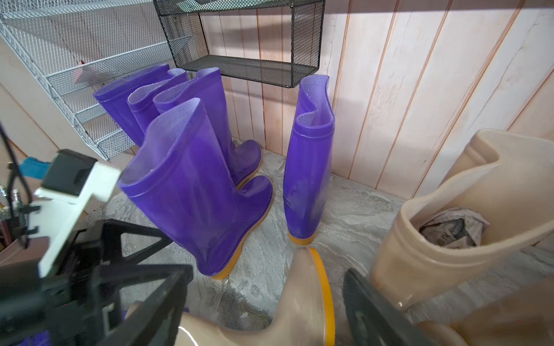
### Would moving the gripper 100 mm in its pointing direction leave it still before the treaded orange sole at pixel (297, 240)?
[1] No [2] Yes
[2] Yes

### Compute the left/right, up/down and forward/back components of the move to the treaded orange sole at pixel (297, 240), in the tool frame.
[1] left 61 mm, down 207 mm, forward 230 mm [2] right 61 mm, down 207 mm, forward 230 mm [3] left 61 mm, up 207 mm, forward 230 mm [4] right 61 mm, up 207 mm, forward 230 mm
[2] right 61 mm, down 207 mm, forward 230 mm

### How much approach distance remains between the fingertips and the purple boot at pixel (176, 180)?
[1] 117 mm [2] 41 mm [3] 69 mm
[1] 117 mm

